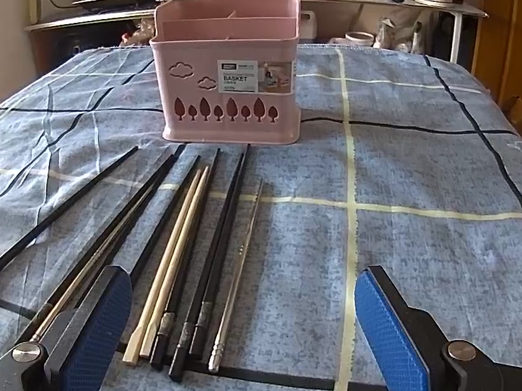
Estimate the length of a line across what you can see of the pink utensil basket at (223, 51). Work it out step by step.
Physical span ≈ 13.8 cm
Opposite edges: (156, 69), (294, 69)
Apparent span = 294 - 156 = 138 px
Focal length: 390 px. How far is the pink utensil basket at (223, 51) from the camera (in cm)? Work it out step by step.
Distance = focal length · physical span / apparent span = 390 · 13.8 / 138 = 39.0 cm
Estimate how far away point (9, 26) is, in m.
1.37
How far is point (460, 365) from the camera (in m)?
0.07
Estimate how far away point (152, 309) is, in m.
0.23
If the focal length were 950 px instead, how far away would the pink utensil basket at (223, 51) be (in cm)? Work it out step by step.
Distance = focal length · physical span / apparent span = 950 · 13.8 / 138 = 95.0 cm
